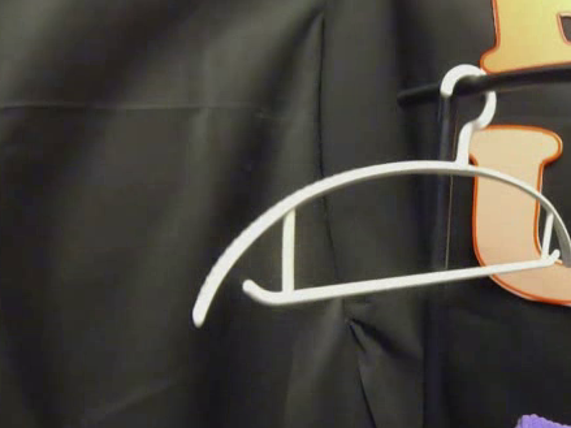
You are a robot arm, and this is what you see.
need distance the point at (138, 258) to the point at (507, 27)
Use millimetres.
673 millimetres.
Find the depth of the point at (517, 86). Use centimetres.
25.3 centimetres.
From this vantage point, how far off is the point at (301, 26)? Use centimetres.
78.3 centimetres.
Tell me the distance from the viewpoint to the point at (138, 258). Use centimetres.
48.8 centimetres.
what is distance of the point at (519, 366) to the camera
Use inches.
23.4 inches.
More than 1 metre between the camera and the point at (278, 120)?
No.
